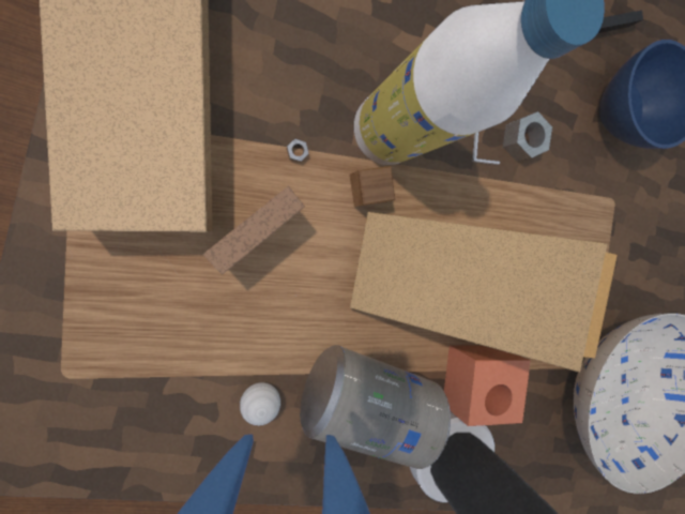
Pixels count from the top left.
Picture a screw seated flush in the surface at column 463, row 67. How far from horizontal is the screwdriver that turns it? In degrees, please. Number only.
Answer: 27
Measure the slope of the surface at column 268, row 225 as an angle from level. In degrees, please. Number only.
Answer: 0
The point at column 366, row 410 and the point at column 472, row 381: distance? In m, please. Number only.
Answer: 0.119
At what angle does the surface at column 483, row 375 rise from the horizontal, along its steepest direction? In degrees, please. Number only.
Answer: 0
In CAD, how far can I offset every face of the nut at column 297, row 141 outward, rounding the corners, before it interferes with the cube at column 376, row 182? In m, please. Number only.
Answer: 0.041
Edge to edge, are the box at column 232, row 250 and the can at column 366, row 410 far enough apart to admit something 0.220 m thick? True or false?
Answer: False
